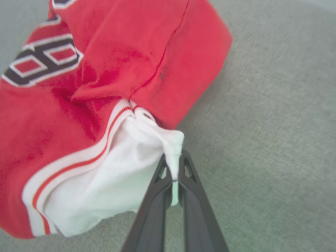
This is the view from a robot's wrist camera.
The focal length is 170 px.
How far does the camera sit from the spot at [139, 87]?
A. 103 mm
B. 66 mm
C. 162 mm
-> A
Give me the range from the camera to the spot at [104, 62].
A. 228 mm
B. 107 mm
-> B
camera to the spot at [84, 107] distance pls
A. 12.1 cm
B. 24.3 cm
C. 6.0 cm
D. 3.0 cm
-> A
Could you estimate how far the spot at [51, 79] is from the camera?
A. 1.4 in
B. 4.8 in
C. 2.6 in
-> B
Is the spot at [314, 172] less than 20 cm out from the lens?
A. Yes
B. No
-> A
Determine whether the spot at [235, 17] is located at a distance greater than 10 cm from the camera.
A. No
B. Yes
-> B
